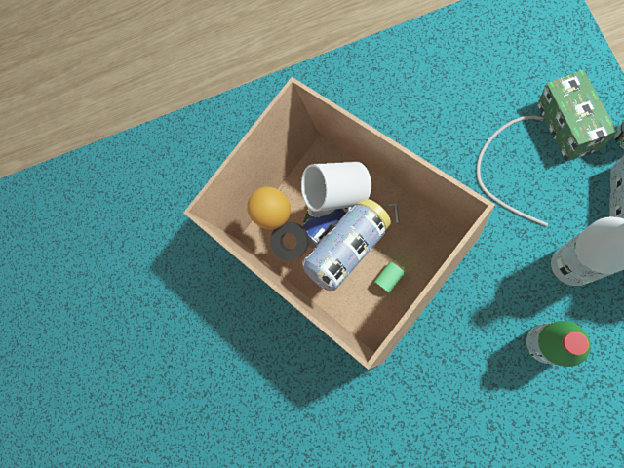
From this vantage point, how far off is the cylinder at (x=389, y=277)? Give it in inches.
33.8 inches
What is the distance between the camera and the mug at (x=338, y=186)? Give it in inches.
29.2 inches
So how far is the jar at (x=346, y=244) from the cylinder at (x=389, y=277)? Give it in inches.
7.6 inches
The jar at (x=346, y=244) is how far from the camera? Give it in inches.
27.7 inches
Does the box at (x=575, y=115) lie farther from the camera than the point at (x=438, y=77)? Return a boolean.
false
